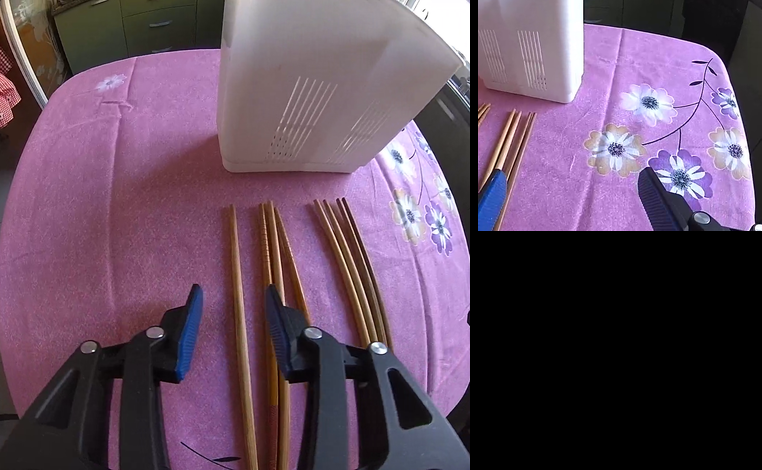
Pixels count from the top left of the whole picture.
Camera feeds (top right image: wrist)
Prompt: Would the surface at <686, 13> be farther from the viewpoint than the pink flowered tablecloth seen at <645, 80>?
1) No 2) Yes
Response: 2

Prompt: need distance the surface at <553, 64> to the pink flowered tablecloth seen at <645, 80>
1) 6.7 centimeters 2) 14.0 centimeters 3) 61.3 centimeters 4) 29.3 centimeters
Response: 2

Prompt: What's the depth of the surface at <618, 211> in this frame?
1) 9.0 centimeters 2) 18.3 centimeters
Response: 2

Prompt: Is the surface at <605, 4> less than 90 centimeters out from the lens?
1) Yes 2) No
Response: 2

